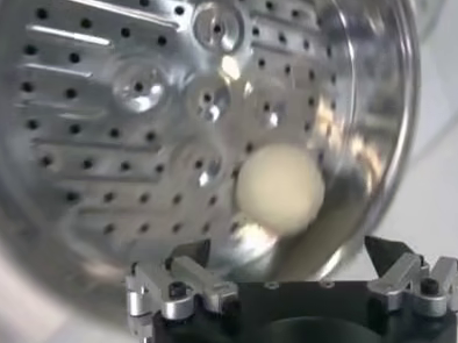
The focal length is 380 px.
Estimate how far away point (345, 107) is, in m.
0.35
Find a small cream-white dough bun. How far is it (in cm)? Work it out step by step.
Location: (281, 181)
Endpoints: (247, 161), (318, 212)
Size in the image = sqrt((318 - 247)**2 + (212 - 161)**2) = 87 px
True size ~ 6.8 cm
Distance = focal length * true size / size in the image = 380 * 6.8 / 87 = 29.7 cm
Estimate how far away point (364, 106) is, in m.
0.34
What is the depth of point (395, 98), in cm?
31.1
